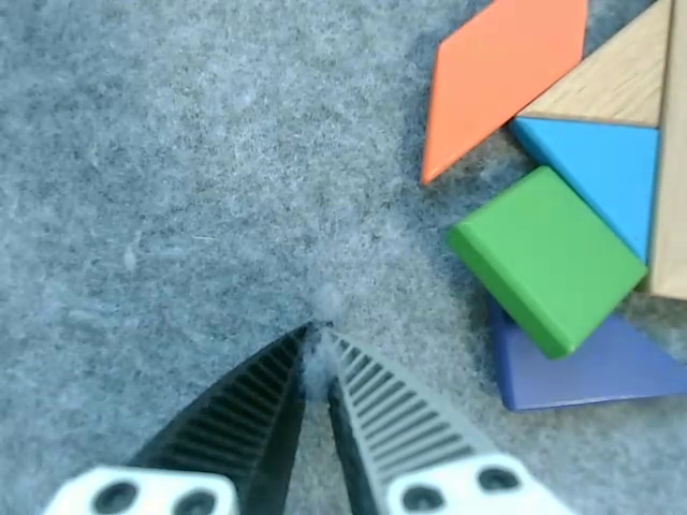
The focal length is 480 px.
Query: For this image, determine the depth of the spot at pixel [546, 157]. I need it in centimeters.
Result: 12.2
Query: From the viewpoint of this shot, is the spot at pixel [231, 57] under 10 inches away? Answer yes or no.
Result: yes
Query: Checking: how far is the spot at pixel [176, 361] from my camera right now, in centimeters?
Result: 13.5
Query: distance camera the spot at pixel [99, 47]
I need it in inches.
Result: 5.4
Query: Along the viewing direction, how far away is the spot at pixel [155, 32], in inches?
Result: 5.3
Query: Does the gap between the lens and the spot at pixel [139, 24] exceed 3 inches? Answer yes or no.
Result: yes
